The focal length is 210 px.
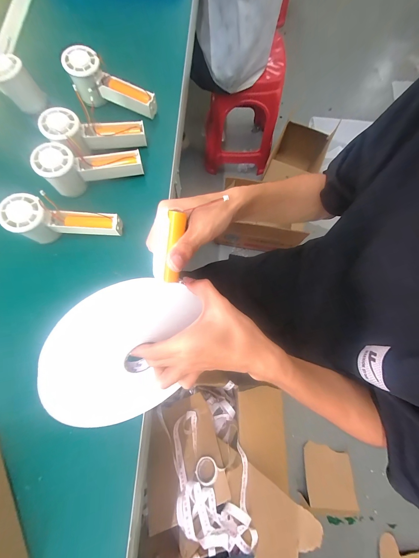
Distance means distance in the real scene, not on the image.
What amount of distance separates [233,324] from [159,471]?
1.957ft

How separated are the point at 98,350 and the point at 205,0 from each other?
0.92 m

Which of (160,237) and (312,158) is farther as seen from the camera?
(312,158)

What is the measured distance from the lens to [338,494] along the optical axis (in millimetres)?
892

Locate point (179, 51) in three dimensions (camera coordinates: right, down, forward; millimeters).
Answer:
(-98, -746, 676)

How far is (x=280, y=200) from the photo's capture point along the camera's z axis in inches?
11.78

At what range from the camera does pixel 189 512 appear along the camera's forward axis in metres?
0.45

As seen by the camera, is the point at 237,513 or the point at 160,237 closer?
the point at 160,237

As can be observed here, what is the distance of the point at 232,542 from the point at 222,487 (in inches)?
5.36

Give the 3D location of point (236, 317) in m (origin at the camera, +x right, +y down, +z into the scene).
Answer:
(0.027, 0.040, 0.216)

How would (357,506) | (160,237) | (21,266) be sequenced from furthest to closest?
(357,506)
(21,266)
(160,237)

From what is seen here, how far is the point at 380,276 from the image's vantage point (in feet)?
0.77

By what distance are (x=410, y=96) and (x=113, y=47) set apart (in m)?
0.75

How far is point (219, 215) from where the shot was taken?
8.84 inches

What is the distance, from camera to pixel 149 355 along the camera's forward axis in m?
0.21

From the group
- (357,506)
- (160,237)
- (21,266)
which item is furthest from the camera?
(357,506)

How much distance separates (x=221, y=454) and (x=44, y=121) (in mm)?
767

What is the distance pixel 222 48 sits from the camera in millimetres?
637

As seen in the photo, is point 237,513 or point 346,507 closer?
point 237,513

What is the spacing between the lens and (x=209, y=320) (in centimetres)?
21.2

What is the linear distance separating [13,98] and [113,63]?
439 mm

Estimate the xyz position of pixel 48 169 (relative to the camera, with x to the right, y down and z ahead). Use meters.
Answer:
(-0.232, -0.157, 0.296)

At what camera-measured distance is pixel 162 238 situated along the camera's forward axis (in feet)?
0.72
